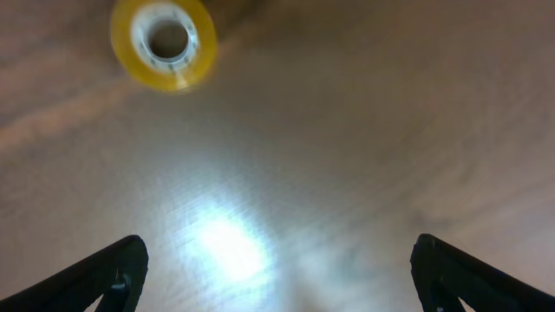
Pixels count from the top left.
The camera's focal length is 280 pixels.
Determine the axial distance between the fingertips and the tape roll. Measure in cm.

approx. 11.0 cm

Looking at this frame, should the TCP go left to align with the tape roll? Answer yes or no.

yes

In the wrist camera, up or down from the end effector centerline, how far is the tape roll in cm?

up by 6.4 cm

